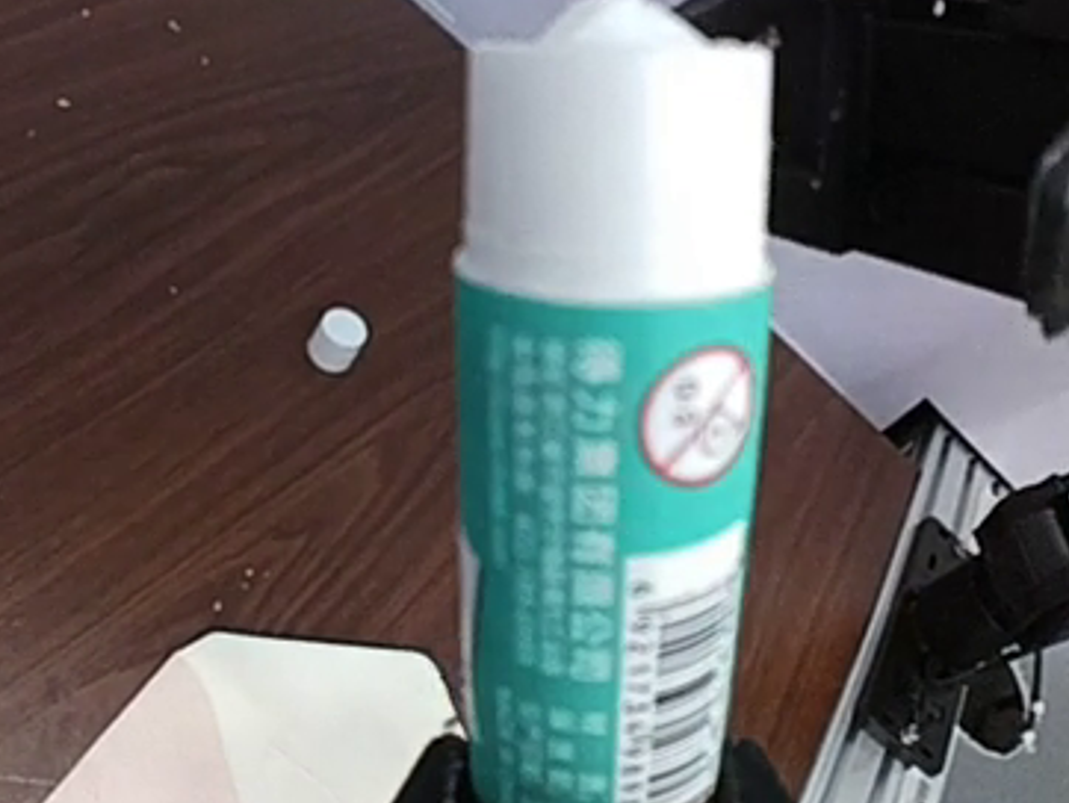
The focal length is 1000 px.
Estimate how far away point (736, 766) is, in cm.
8.4
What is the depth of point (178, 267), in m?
0.47
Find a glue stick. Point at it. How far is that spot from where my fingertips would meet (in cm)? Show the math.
Where the fingertips would meet: at (592, 784), depth: about 9.3 cm
Glue stick: at (609, 261), depth: about 6.6 cm
Forward = object depth - fingertip depth = 6.6 - 9.3 = -2.7 cm
Right of the fingertips: about 0.1 cm
Down from the fingertips: about -5.3 cm
Straight-line distance = sqrt(forward^2 + right^2 + down^2) = sqrt((-2.7)^2 + 0.1^2 + (-5.3)^2) = 5.9 cm
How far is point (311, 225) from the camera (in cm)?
53.9
